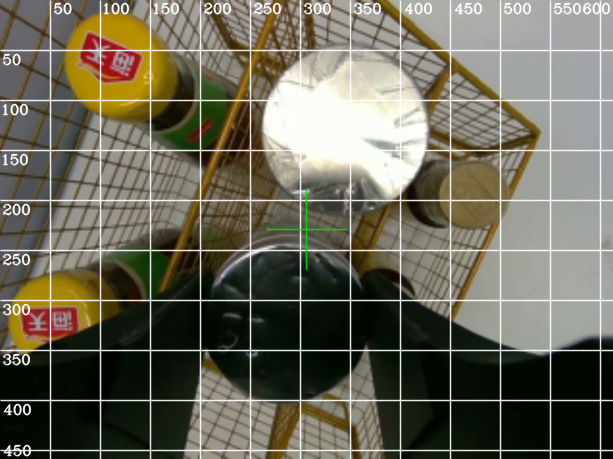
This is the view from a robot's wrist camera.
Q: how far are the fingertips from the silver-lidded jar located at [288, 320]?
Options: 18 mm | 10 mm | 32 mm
32 mm
